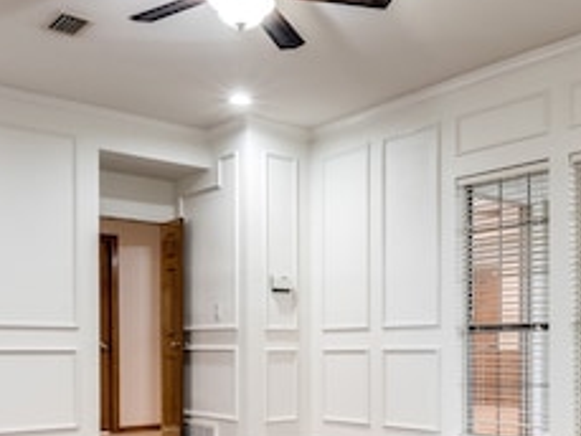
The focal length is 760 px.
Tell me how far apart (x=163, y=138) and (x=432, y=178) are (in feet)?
8.37

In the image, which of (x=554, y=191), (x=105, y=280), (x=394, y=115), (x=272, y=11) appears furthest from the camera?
(x=105, y=280)

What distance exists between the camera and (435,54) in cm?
533

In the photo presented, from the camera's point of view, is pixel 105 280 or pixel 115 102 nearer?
pixel 115 102

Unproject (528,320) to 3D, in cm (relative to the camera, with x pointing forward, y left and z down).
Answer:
(502, -166, 70)

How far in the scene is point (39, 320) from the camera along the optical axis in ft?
20.7

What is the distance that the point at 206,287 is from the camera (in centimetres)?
723

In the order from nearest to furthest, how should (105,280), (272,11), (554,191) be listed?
(272,11), (554,191), (105,280)

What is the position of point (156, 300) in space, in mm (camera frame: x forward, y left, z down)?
(9067, 1498, 993)

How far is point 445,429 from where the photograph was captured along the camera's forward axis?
5.47 metres

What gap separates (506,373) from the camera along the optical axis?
5.13m

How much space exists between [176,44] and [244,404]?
116 inches

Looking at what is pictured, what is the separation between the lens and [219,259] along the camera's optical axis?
7047 mm

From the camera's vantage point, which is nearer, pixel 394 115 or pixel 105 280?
pixel 394 115

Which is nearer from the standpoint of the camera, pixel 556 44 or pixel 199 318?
pixel 556 44

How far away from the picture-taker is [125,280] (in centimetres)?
905

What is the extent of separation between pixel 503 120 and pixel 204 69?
85.3 inches

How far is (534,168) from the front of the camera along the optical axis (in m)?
5.10

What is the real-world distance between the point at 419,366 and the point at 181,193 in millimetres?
3164

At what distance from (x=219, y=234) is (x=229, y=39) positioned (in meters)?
2.28

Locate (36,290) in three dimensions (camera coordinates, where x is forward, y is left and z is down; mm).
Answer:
(6359, 1944, 612)

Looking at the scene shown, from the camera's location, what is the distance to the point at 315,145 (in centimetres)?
725

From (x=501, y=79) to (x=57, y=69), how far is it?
3173mm
